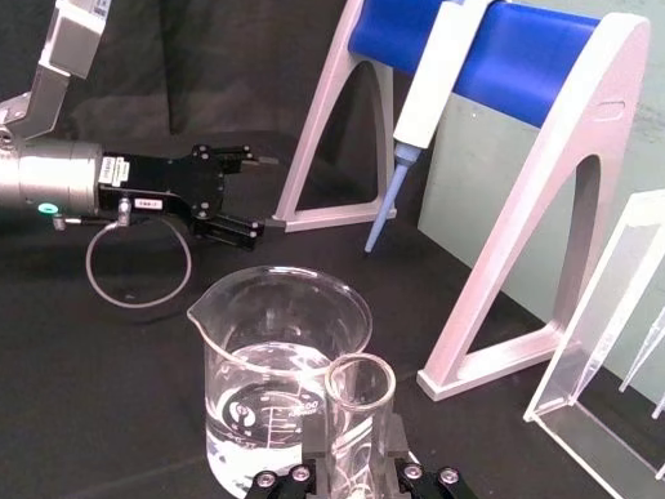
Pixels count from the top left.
The scene depth at the tube @ (355, 411) is 13.0 centimetres.
Looking at point (4, 285) and point (638, 116), what sits nearer the lens is point (4, 285).
By my estimate, point (540, 468) is 35.6 centimetres from the camera.
From the camera's viewpoint, the closer of point (114, 381) and point (246, 61) is point (114, 381).
The distance separating point (638, 116) and the tube @ (355, 411) is roughly 71.3 centimetres.
By my estimate, point (375, 106) is 58.5 centimetres from the camera.
From the viewpoint of this photo, point (147, 388) is 36.4 centimetres away.
